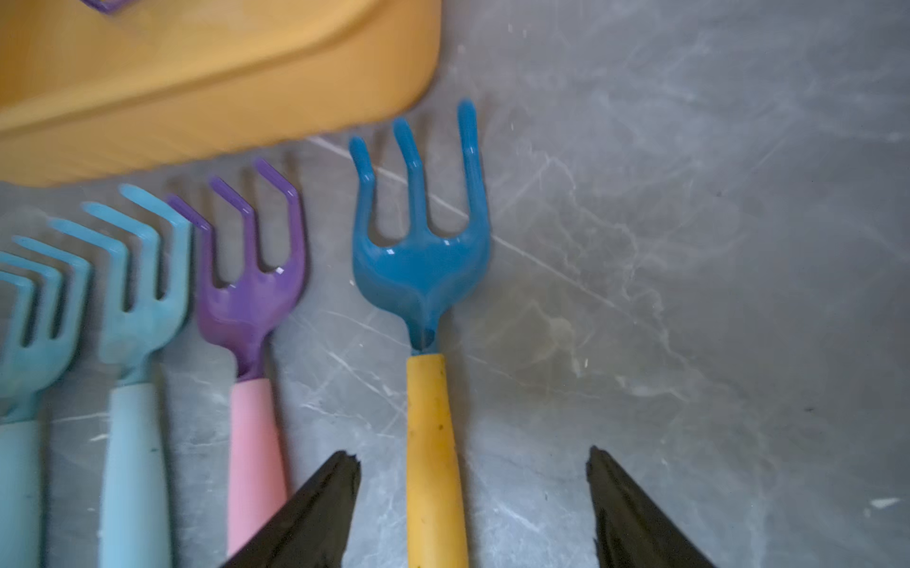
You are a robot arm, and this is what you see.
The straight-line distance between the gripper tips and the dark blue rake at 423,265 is 9.3 cm.
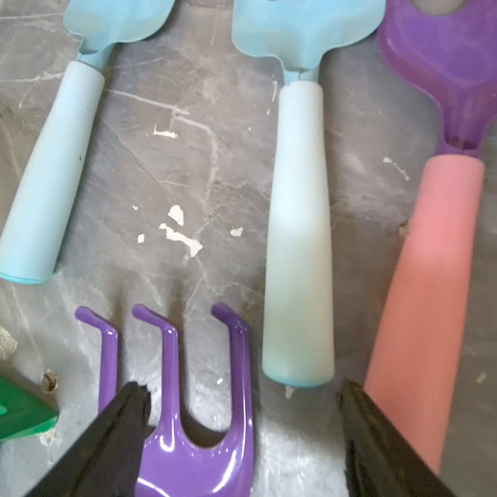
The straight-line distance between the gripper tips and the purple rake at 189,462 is 5.7 cm.
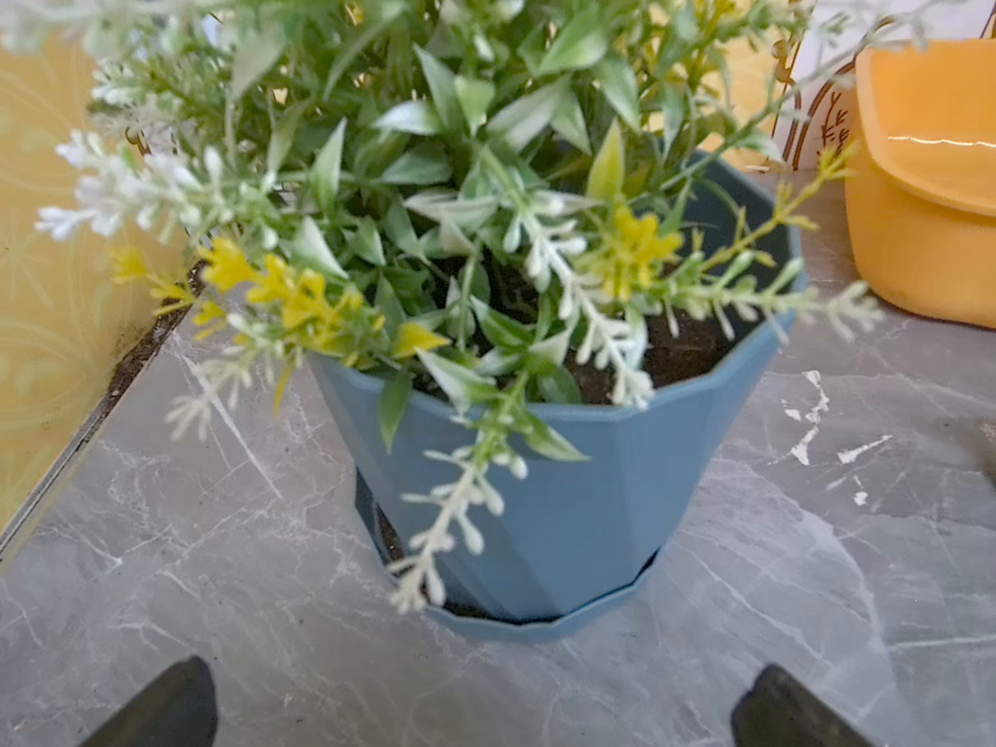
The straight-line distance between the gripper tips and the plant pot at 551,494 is 4.0 cm.
